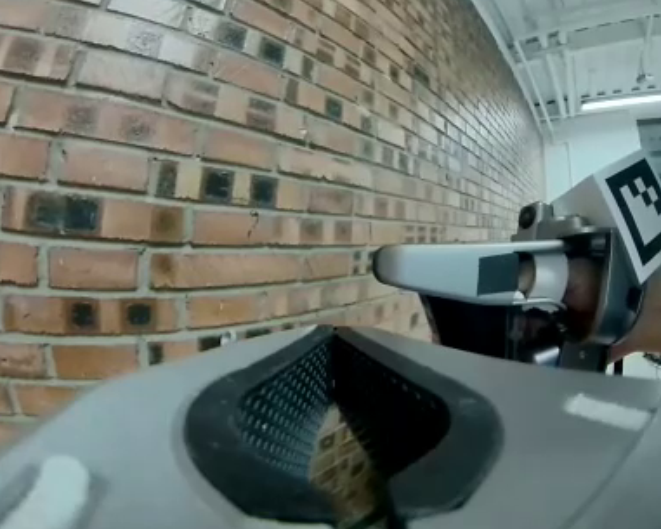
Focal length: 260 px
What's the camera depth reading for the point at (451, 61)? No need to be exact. 0.75 metres
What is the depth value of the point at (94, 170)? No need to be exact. 0.23 metres
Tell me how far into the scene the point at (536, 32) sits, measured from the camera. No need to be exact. 1.18 metres
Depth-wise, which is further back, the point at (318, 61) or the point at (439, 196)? The point at (439, 196)
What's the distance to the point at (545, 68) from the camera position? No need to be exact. 1.66 metres
